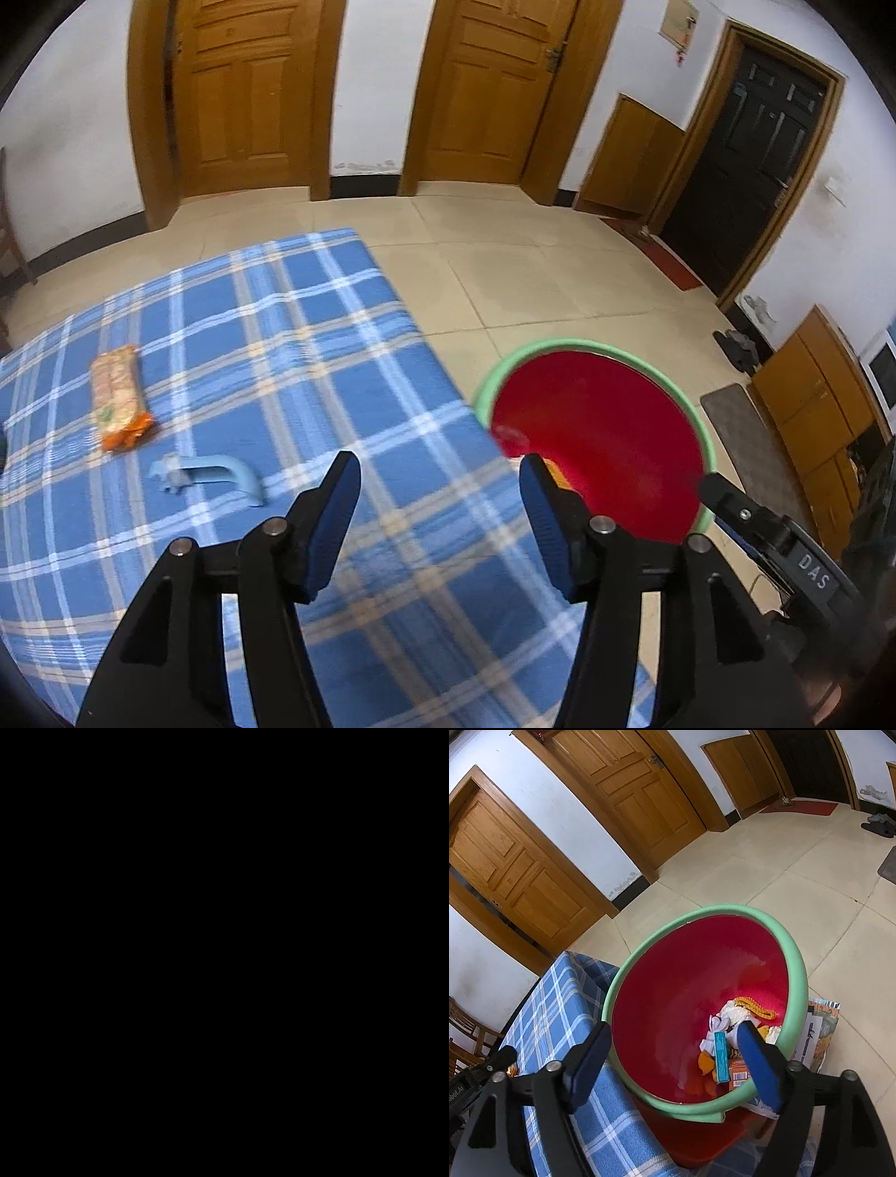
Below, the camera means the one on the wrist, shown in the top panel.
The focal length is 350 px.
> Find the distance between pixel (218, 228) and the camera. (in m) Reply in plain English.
Seen from the camera, pixel (218, 228) lies at a depth of 1.229 meters.
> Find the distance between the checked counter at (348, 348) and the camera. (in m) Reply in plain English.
Seen from the camera, the checked counter at (348, 348) lies at a depth of 0.243 meters.
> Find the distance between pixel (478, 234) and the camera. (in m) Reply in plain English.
Seen from the camera, pixel (478, 234) lies at a depth of 1.506 meters.
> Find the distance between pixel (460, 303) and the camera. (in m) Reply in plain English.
Seen from the camera, pixel (460, 303) lies at a depth of 1.175 meters.
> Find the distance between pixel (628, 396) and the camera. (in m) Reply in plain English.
Seen from the camera, pixel (628, 396) lies at a depth of 0.346 meters.
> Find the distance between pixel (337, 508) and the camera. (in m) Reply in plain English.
Seen from the camera, pixel (337, 508) lies at a depth of 0.094 meters.
